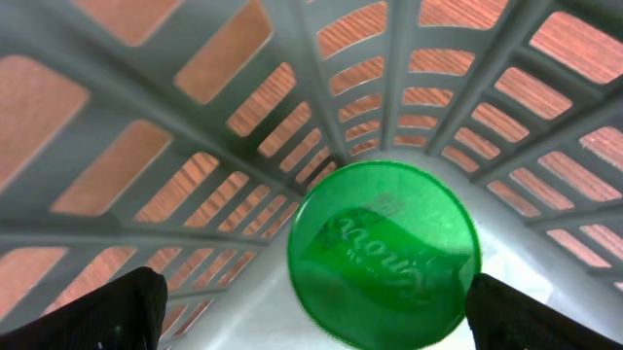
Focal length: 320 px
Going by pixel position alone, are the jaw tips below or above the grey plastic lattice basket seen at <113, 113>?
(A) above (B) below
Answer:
B
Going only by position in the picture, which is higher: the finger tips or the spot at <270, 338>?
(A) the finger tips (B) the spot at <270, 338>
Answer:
A
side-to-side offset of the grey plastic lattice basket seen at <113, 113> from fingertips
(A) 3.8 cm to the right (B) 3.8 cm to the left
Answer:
B
